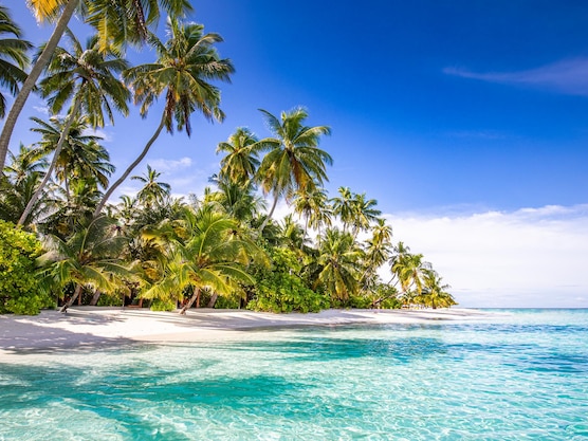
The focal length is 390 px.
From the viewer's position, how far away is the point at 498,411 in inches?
239

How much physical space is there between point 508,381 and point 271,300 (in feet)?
62.5

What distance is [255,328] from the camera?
19.6m

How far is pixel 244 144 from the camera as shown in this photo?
2986cm

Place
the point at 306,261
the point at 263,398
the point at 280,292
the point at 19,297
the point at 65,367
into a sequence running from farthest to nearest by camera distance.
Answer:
the point at 306,261 > the point at 280,292 > the point at 19,297 > the point at 65,367 > the point at 263,398

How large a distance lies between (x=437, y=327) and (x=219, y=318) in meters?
13.9

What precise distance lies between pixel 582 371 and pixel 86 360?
1259cm

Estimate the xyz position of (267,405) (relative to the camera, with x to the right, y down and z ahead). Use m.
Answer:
(-0.43, 2.95, 6.16)

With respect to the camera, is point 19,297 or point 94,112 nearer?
point 19,297

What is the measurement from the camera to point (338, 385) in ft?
25.0

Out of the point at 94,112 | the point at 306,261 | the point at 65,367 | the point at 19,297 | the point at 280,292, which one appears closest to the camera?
the point at 65,367

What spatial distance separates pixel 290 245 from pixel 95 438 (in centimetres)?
2959

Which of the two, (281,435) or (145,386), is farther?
(145,386)

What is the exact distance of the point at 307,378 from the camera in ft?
27.1

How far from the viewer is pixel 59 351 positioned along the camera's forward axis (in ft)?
35.3

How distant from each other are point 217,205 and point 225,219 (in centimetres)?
264

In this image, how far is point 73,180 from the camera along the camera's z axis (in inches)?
1121

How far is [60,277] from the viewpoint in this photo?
15.9 metres

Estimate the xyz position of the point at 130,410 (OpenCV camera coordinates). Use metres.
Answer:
(-2.39, 2.78, 5.65)

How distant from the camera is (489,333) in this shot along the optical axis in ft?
69.2

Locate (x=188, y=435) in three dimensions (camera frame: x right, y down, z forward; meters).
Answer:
(-1.31, 2.68, 4.82)

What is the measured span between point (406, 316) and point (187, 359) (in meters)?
27.9

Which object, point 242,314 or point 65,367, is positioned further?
point 242,314
